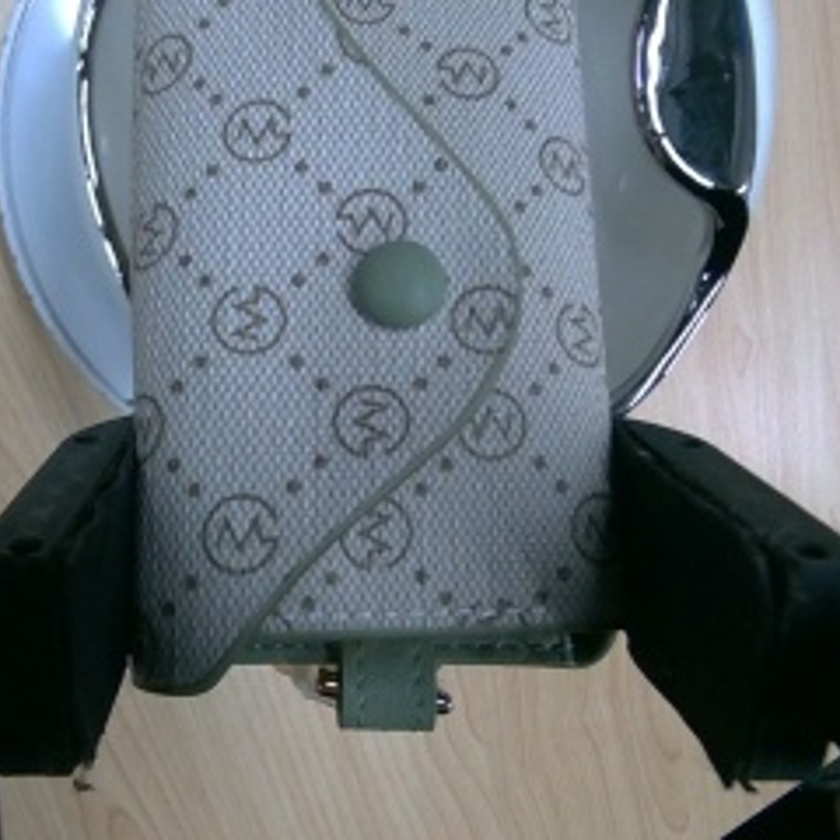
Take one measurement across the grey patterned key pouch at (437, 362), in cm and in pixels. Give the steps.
Actual span ≈ 5.3 cm
Opposite edges: (139, 365), (601, 361)
Span in the image = √((601 − 139)² + (365 − 361)²) = 462 px
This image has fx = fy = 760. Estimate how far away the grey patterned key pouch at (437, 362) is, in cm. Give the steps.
Depth = focal length × actual span / span in the image = 760 × 5.3 / 462 = 8.7 cm
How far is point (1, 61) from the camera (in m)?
0.176
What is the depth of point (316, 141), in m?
0.088
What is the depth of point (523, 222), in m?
0.089
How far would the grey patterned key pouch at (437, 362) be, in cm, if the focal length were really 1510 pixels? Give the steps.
Depth = focal length × actual span / span in the image = 1510 × 5.3 / 462 = 17.3 cm
